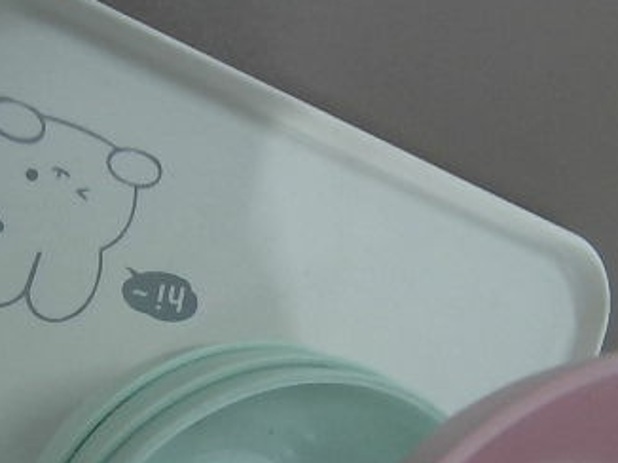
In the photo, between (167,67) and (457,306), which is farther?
(457,306)

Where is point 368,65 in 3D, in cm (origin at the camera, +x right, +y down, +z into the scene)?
(2.2, -6.3, 33.8)

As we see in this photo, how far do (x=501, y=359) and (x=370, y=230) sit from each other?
0.296ft

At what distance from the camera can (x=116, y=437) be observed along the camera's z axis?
0.711 ft

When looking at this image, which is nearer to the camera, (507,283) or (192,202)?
(192,202)

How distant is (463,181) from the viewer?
0.36m

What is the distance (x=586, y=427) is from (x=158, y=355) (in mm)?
151

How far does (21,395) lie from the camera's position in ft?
0.89

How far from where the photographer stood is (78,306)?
0.921 feet

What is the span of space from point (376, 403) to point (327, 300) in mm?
91

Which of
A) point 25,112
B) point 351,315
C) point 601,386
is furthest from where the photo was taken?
point 351,315

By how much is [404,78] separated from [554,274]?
0.378ft

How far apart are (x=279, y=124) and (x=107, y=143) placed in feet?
0.21

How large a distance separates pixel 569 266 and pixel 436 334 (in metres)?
0.07

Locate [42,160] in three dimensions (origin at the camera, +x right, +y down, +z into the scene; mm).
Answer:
(-83, -22, 272)

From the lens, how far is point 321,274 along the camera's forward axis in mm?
331

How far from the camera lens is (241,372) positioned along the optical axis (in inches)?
8.96

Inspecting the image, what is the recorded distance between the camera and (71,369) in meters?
0.28

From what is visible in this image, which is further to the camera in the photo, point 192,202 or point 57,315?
point 192,202

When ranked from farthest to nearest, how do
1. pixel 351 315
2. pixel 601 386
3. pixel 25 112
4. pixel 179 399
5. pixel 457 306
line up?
pixel 457 306 → pixel 351 315 → pixel 25 112 → pixel 179 399 → pixel 601 386

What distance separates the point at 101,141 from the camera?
11.09 inches

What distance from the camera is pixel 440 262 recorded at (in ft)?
1.19

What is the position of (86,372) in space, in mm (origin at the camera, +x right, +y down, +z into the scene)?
(-73, 46, 284)
